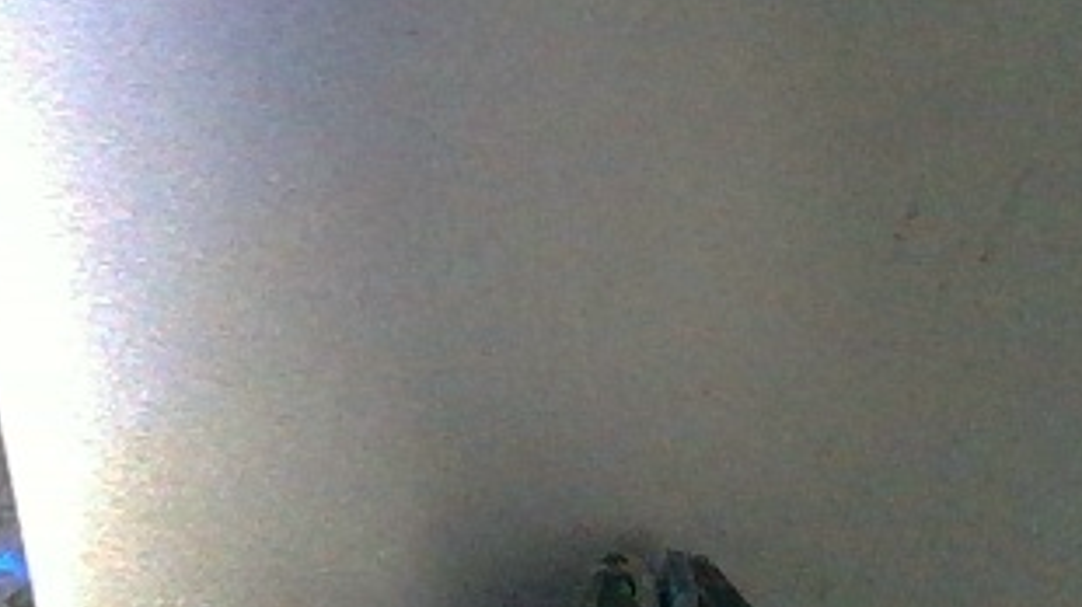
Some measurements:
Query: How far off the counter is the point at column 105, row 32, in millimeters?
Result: 0
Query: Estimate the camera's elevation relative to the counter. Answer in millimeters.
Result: 99
